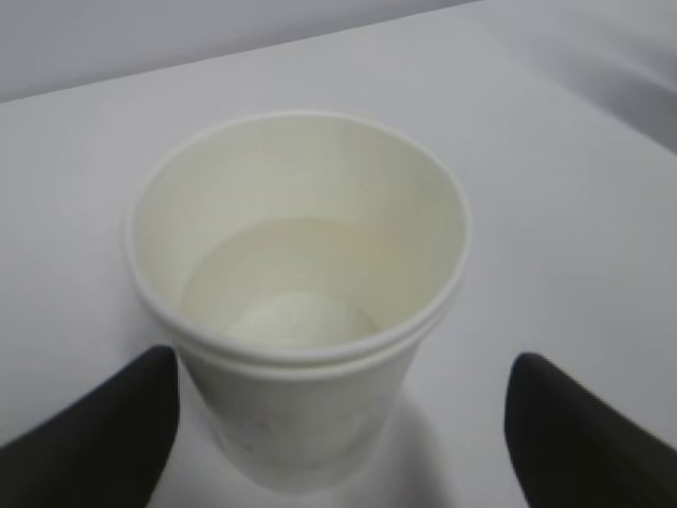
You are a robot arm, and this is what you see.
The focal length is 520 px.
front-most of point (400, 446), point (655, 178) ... point (400, 446)
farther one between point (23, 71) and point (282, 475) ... point (23, 71)
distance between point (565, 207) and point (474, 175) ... 4.5 cm
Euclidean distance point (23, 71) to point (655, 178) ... 33.7 cm
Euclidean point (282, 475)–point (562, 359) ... 10.7 cm
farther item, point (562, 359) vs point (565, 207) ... point (565, 207)
